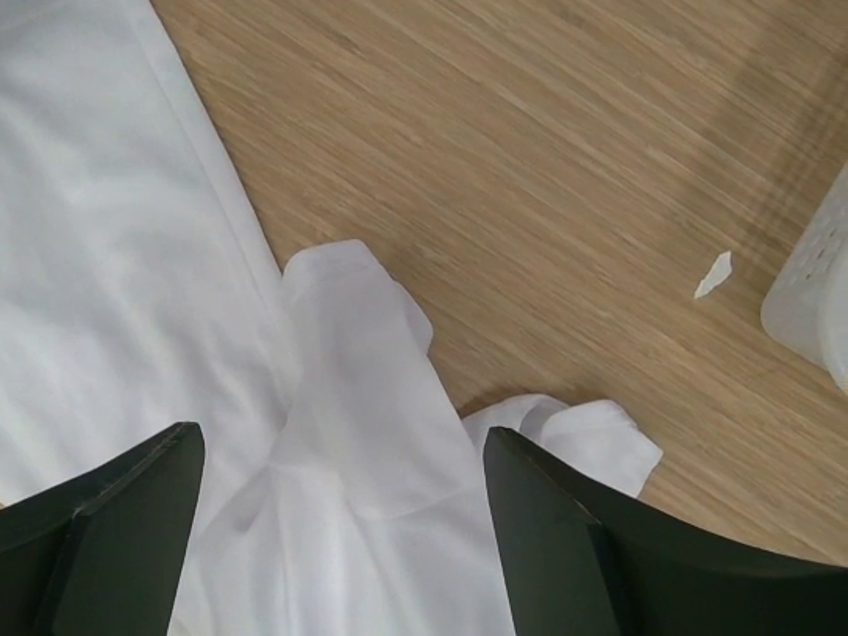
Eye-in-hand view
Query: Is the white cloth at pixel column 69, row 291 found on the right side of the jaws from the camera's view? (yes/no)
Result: No
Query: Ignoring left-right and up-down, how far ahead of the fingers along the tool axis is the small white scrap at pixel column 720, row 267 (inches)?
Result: 6.3in
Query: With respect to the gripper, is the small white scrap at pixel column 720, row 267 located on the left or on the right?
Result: Right
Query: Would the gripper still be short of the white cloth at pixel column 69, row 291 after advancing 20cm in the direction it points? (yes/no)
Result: No
